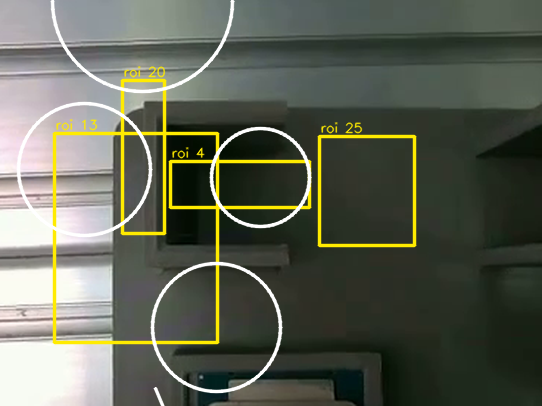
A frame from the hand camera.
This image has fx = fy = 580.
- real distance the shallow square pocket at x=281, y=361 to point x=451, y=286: 56 mm
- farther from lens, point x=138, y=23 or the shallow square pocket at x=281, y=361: point x=138, y=23
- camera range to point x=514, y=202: 177 mm
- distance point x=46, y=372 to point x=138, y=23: 110 mm
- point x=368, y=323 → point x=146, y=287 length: 66 mm
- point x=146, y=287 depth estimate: 167 mm
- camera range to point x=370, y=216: 174 mm
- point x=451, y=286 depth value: 173 mm
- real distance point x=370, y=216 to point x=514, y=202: 44 mm
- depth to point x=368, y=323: 171 mm
